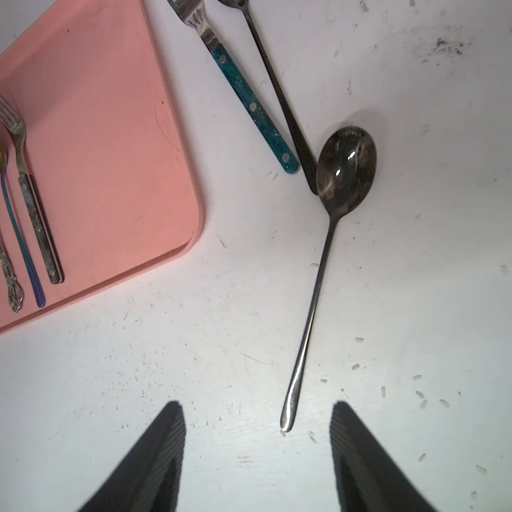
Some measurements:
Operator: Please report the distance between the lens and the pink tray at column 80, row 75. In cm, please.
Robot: 29.1
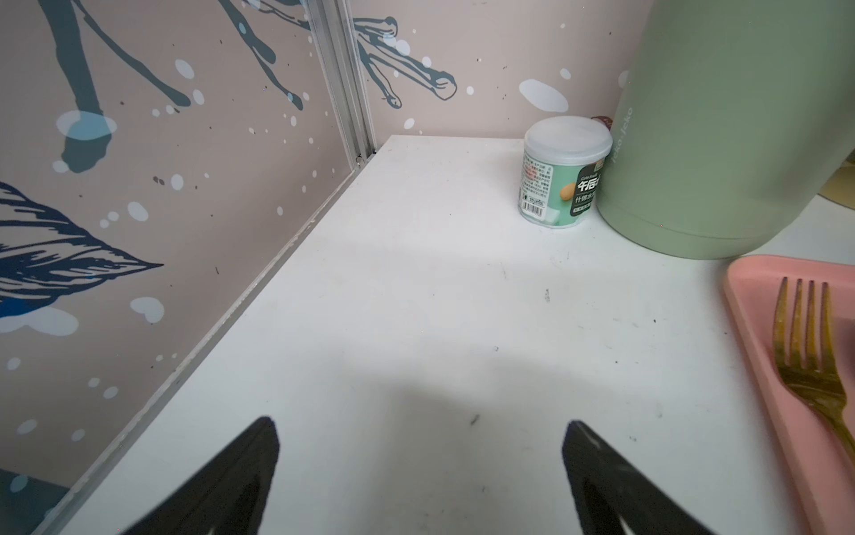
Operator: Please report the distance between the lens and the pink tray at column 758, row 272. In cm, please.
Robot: 21.3
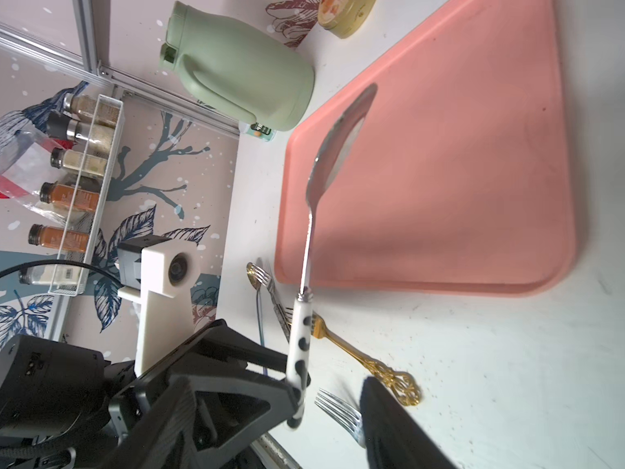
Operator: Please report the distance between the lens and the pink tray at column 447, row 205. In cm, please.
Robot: 25.1
